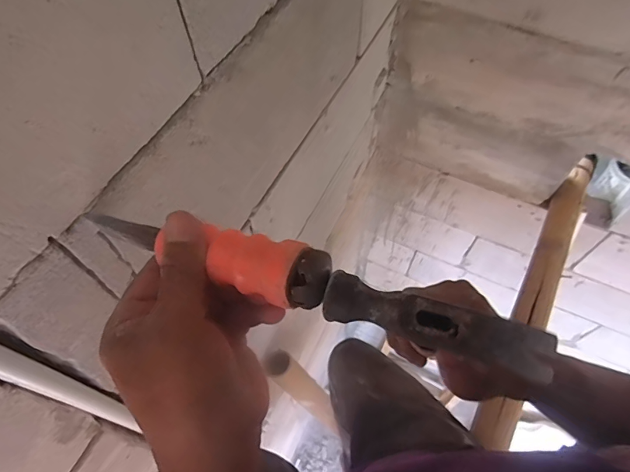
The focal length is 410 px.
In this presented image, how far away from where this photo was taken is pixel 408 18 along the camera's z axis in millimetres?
769

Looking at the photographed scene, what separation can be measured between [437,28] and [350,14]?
282 millimetres

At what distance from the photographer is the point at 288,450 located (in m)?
1.899

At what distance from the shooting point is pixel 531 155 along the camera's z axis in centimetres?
87.2

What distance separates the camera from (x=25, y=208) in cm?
23.0

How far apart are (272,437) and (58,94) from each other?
6.464ft

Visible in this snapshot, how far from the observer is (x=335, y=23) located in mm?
515

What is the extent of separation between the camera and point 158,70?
0.930ft

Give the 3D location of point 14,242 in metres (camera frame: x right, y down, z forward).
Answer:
(-0.169, 0.003, 0.232)

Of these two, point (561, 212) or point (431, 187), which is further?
point (431, 187)

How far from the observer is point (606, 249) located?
963 mm

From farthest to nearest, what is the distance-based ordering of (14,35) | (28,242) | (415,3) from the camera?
(415,3) > (28,242) > (14,35)

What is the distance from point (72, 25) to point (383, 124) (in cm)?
85.9

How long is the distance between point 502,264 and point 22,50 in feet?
4.011

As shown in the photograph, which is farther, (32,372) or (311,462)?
(311,462)

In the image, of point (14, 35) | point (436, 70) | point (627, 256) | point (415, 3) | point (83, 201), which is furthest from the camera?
point (627, 256)

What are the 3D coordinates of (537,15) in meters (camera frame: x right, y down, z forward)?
(0.363, -0.360, 0.671)

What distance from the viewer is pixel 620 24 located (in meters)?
0.625

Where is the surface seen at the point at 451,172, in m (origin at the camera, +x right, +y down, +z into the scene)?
(0.341, -0.158, 1.025)

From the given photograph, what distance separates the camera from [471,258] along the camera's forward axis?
1258 millimetres

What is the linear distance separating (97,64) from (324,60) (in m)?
0.361

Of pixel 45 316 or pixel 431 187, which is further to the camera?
pixel 431 187

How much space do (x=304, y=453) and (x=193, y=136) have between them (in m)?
1.919
